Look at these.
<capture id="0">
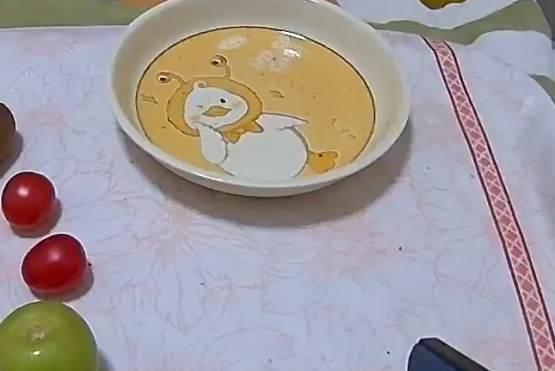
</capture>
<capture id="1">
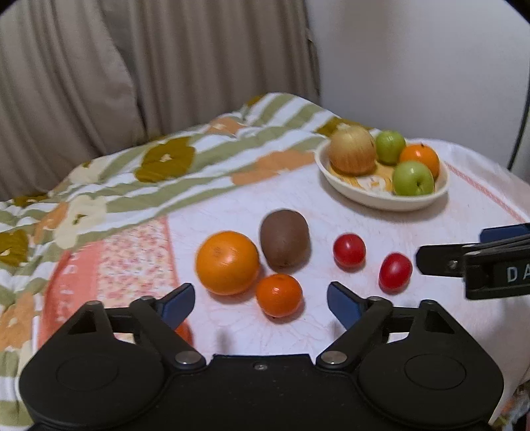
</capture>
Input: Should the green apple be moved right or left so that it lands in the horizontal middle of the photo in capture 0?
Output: Right
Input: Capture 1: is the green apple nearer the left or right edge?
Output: Right
